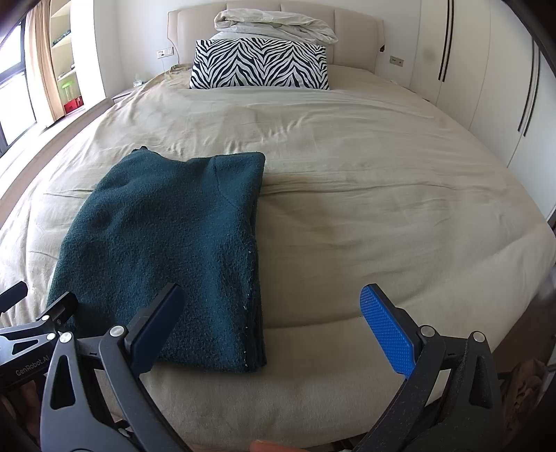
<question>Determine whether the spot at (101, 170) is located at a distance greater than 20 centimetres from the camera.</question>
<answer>Yes.</answer>
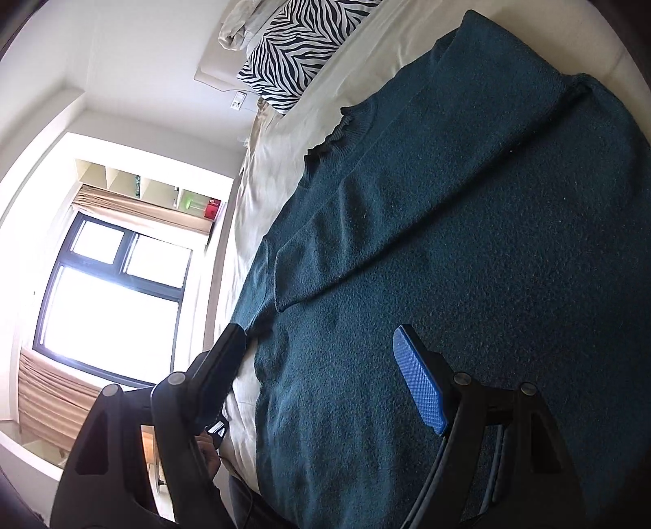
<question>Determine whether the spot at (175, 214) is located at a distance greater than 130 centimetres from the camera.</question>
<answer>Yes.</answer>
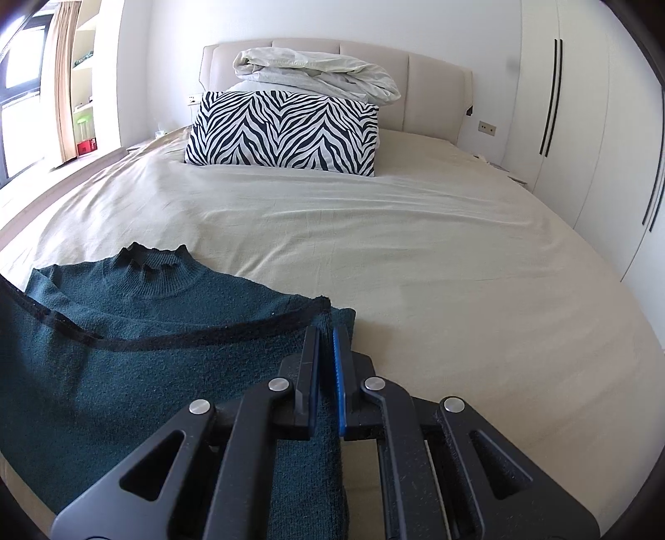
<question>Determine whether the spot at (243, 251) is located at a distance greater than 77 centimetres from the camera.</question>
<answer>No.</answer>
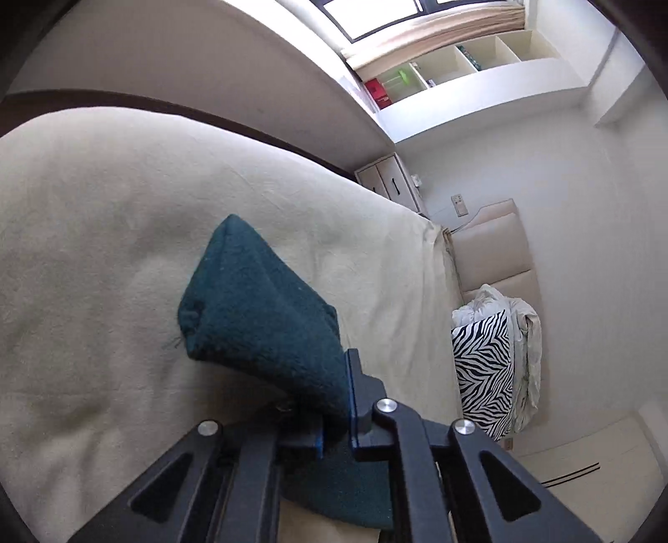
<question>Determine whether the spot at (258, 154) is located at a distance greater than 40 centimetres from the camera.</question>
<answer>No.</answer>
